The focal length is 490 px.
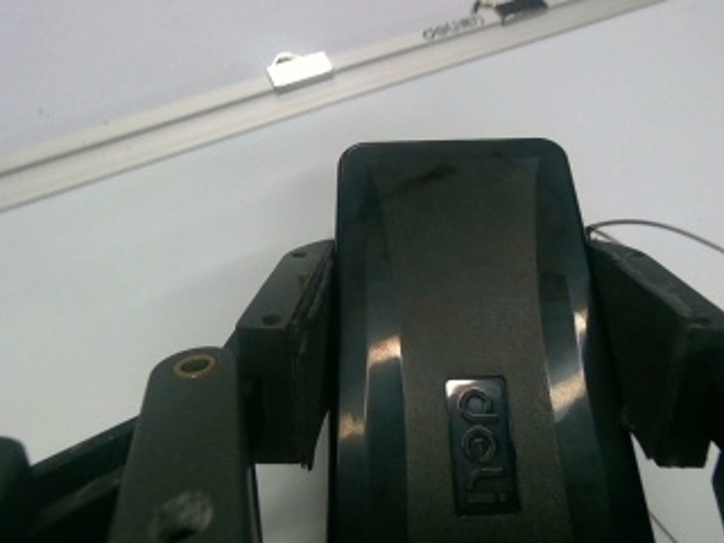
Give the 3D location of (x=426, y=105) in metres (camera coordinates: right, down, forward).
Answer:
(0.020, -0.051, 0.148)

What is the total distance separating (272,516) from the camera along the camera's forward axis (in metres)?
0.106

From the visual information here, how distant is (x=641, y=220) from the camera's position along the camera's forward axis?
0.134 meters

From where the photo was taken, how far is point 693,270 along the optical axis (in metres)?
0.128

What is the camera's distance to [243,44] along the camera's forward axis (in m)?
0.173

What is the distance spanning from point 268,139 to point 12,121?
0.082 m

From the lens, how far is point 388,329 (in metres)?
0.078

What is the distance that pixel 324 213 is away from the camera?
135 mm

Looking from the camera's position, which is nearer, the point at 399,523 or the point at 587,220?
the point at 399,523

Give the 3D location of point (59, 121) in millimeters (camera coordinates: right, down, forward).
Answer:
(-92, -46, 159)

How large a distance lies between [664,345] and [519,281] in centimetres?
2.3

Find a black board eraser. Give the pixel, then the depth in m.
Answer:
(455, 252), 0.083 m

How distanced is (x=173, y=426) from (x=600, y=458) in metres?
0.057

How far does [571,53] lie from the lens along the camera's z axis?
0.157 m

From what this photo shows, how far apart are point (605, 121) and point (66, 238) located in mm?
158

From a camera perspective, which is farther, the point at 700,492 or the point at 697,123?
the point at 697,123

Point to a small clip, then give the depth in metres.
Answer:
[297,69], 0.147 metres

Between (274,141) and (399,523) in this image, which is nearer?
(399,523)

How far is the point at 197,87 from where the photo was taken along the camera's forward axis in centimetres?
16.4
